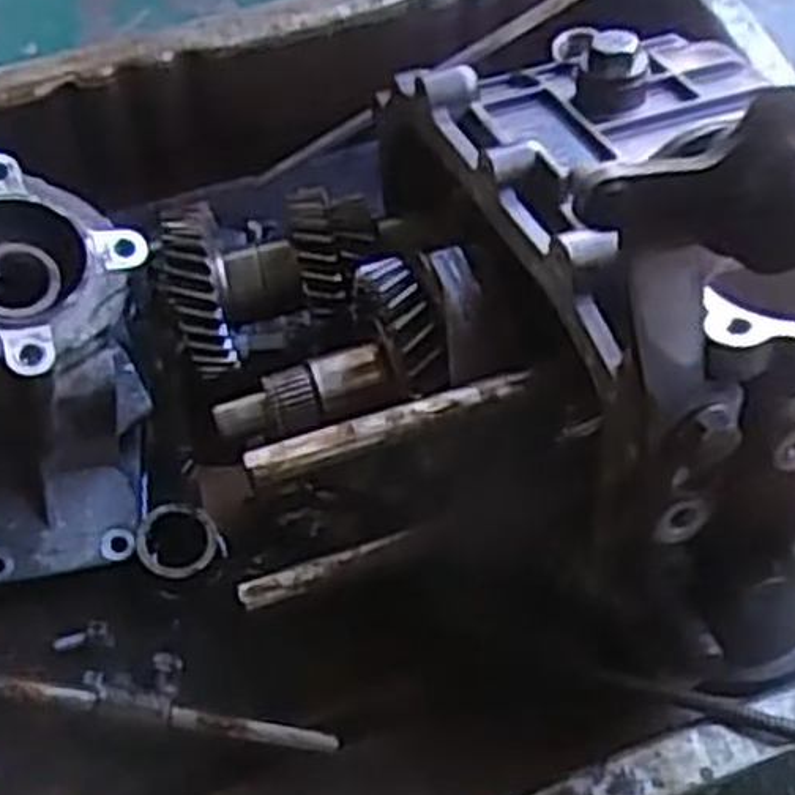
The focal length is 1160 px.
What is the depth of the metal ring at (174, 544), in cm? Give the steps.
Endpoints: (134, 544), (225, 544)
Real span ≈ 4.4 cm
Apparent span = 225 - 134 = 91 px
Depth = focal length · real span / apparent span = 1160 · 4.4 / 91 = 56.1 cm
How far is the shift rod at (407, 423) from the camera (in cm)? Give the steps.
Endpoints: (245, 475), (539, 383)
Real span ≈ 11.3 cm
Apparent span = √((539 - 245)² + (475 - 383)²) = 308 px
Depth = focal length · real span / apparent span = 1160 · 11.3 / 308 = 42.6 cm
